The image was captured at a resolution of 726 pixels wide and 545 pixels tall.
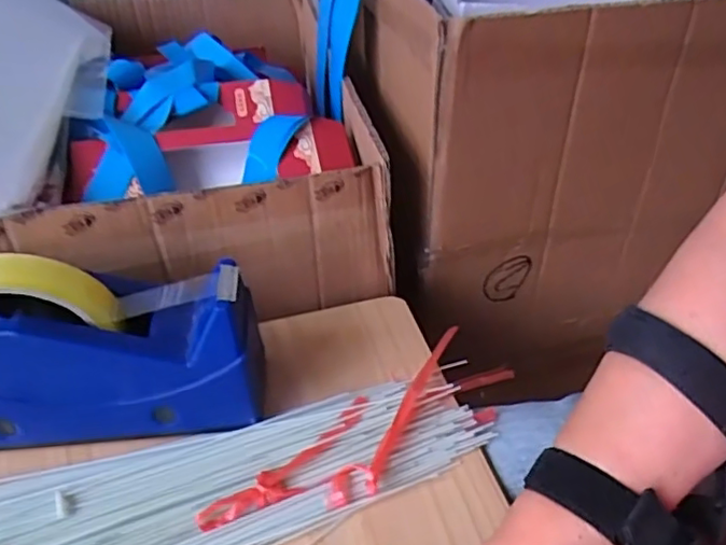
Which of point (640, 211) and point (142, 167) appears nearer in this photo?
point (142, 167)

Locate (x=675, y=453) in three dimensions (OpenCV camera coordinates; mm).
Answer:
(132, 77, 269)

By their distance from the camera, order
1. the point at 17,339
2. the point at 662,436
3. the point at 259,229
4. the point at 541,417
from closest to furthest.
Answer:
the point at 662,436
the point at 17,339
the point at 541,417
the point at 259,229

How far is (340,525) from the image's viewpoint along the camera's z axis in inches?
14.85

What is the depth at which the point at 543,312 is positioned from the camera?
0.639 metres

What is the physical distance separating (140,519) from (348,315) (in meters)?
0.207

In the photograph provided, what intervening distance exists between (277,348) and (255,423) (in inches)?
3.05

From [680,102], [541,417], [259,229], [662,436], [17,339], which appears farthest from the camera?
[680,102]

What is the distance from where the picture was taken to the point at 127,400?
1.307ft

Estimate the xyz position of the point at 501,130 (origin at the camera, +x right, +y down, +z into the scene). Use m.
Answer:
(0.104, -0.104, 0.494)

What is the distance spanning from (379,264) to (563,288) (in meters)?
0.207

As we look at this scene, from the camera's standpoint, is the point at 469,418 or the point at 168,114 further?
the point at 168,114

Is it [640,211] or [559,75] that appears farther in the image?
[640,211]

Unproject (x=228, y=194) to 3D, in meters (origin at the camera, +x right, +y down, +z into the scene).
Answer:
(-0.088, -0.051, 0.456)

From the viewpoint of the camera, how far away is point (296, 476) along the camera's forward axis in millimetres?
391

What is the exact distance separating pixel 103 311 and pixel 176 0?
0.485 m

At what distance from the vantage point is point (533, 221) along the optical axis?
22.27 inches

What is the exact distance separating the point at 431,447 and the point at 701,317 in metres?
0.190

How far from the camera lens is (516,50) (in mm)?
453

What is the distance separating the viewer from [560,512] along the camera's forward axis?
27.1cm

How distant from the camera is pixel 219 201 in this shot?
457 millimetres

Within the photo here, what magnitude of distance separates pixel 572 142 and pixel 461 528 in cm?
31.0

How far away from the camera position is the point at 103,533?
0.369 m
